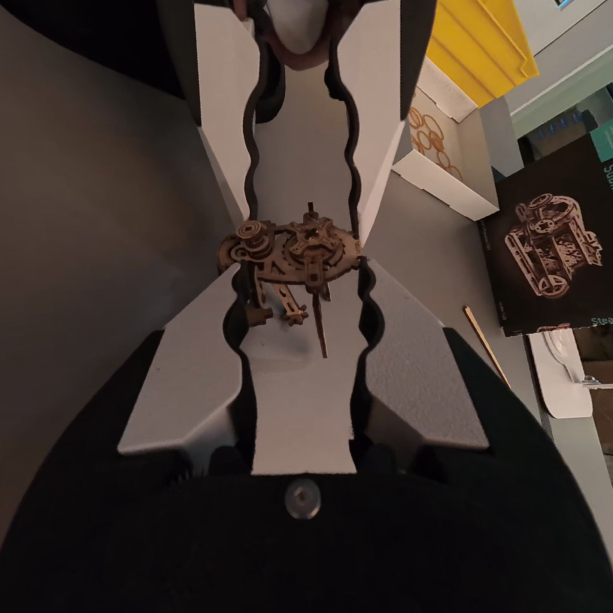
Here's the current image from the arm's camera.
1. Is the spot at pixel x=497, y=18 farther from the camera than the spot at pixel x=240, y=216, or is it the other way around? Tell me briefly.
The spot at pixel x=497, y=18 sits farther back.
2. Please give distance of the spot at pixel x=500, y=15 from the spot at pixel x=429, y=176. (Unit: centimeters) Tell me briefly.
My estimate is 36.8cm.
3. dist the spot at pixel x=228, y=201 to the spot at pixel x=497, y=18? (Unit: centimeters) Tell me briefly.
Looks like 59.8cm.
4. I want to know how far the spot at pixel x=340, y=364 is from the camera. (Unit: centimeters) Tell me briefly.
That's 22.2cm.
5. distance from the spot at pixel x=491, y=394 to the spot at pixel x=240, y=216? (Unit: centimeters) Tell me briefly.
Close to 12.8cm.
